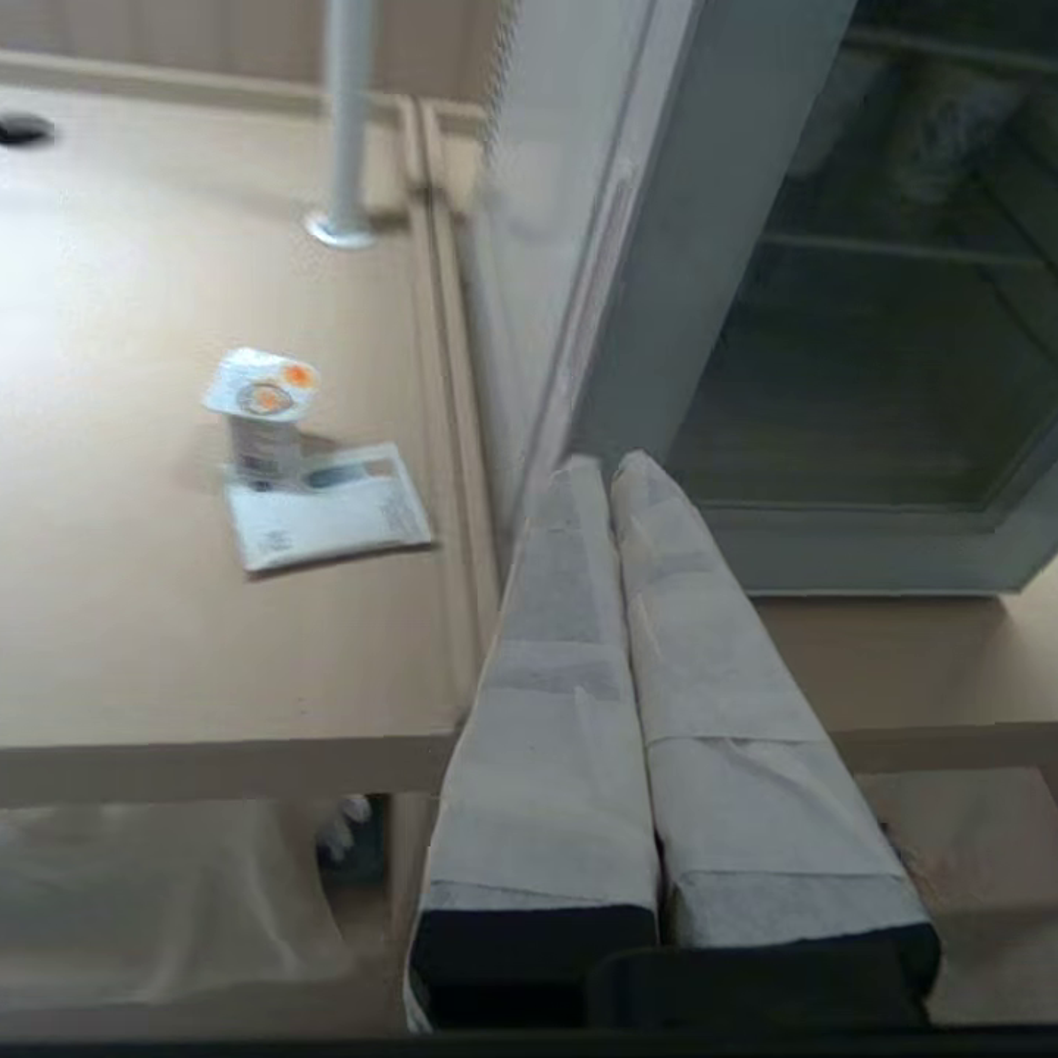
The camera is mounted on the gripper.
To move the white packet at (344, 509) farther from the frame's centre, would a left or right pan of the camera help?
right
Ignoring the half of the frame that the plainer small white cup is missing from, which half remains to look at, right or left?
left
